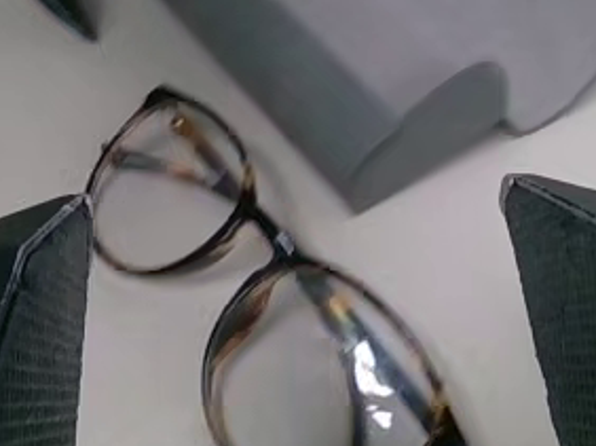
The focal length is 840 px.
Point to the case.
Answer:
(389,1)

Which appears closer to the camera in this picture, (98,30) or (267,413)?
(267,413)

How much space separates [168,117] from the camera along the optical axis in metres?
0.258

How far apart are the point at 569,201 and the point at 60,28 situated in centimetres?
22.9

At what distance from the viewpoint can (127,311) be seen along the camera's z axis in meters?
0.211

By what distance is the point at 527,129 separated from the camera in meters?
0.267

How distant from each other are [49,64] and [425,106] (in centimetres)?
12.6

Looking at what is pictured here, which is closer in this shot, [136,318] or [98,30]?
[136,318]

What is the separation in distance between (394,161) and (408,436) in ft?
0.244

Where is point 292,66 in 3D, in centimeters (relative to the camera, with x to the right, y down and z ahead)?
(-0.1, -4.5, 23.7)

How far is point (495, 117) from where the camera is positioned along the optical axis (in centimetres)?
26.0

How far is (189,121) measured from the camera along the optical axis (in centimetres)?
25.7

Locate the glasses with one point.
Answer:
(258,328)

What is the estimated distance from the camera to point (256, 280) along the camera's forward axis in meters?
0.220

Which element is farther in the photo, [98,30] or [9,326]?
[98,30]

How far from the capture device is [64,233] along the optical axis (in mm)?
88

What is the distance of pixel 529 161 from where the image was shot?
26.0 centimetres

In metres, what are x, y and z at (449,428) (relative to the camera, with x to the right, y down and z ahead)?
(0.034, 0.046, 0.198)

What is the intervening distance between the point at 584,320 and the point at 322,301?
0.135 meters
